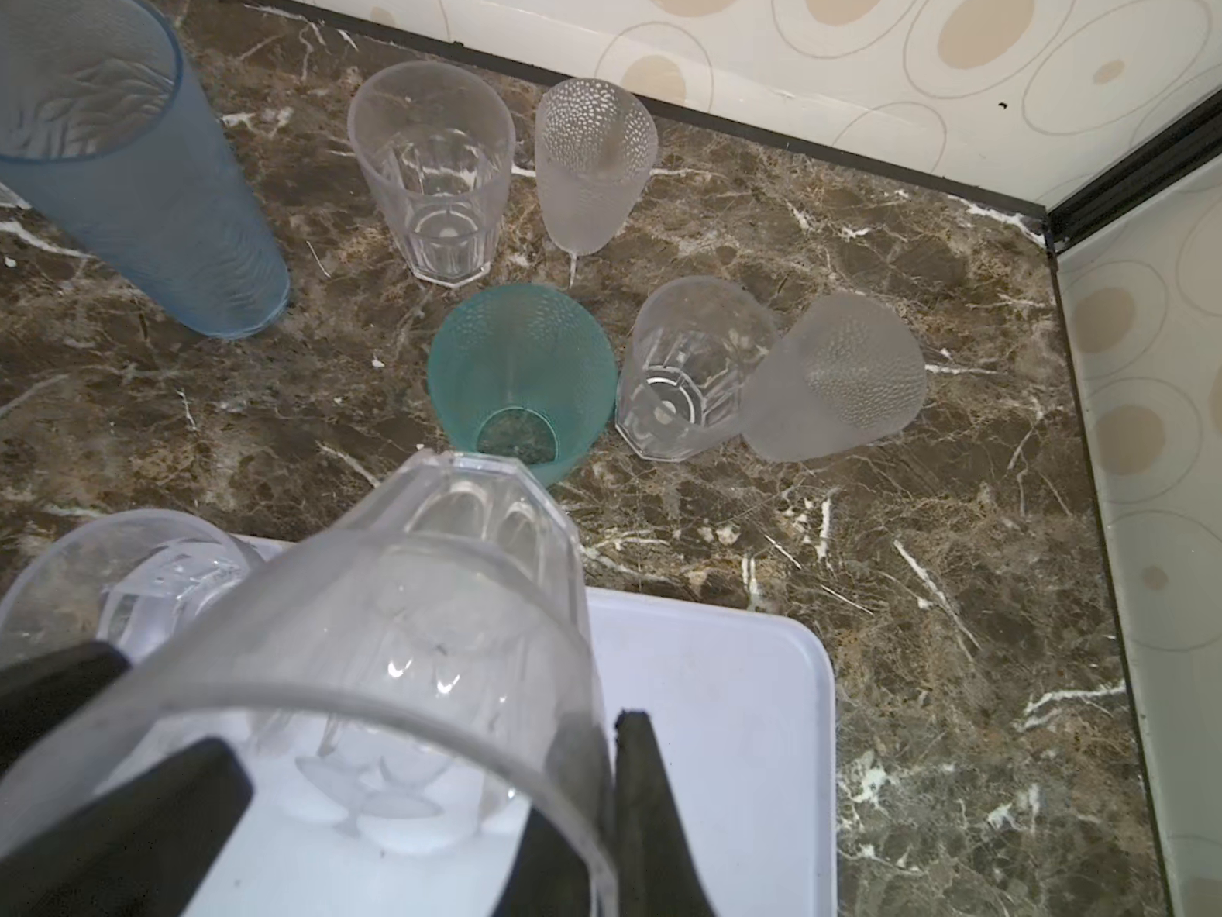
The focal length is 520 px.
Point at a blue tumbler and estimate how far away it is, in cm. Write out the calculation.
Pixel: (49, 75)
Opposite edges: (57, 224), (185, 60)
Size in pixels = √((185 − 57)² + (224 − 60)²) = 208 px
Actual size ≈ 7.9 cm
Depth = focal length × actual size / size in pixels = 520 × 7.9 / 208 = 19.8 cm
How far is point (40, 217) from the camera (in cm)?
30.9
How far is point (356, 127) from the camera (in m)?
0.267
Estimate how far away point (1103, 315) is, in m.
0.490
